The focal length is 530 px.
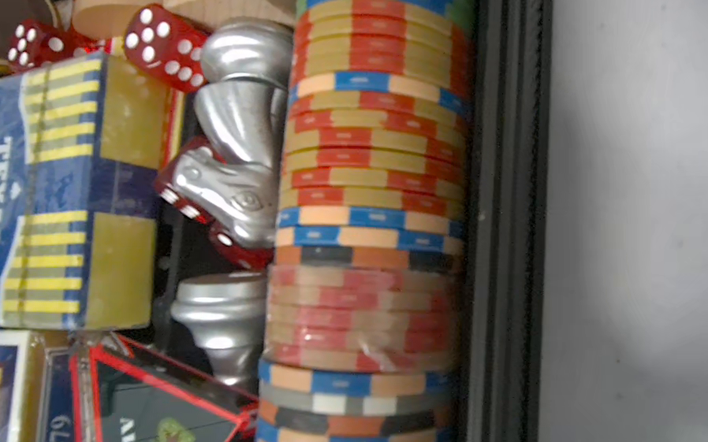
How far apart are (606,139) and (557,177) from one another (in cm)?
1.4

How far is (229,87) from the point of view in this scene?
133 millimetres

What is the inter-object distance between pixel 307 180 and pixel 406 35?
2.9 centimetres

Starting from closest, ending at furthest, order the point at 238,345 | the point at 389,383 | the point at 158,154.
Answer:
the point at 389,383 < the point at 238,345 < the point at 158,154

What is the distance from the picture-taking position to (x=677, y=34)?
104 millimetres

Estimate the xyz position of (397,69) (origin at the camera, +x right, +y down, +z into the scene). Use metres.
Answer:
(0.008, -0.024, 0.093)

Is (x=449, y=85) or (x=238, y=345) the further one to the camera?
(x=238, y=345)

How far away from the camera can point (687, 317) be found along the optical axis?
9.6cm

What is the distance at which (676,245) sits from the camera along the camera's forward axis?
0.099 meters

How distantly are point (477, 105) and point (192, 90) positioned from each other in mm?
84

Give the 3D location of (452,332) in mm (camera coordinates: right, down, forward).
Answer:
(18, 18, 93)

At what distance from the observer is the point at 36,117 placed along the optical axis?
16.6cm

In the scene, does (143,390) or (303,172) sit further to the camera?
(143,390)

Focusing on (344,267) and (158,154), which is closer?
(344,267)

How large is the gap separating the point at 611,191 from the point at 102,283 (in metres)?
0.125

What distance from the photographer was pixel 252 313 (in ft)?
0.427

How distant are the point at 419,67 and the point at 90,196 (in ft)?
0.310

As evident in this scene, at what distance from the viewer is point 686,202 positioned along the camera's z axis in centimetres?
9.9

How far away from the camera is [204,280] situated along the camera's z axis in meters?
0.139

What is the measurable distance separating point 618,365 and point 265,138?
93 mm

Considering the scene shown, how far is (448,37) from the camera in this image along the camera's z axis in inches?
3.76

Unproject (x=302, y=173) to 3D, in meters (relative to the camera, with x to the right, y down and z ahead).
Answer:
(-0.008, -0.008, 0.097)

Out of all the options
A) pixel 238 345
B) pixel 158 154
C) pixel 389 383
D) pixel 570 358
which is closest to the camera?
pixel 389 383
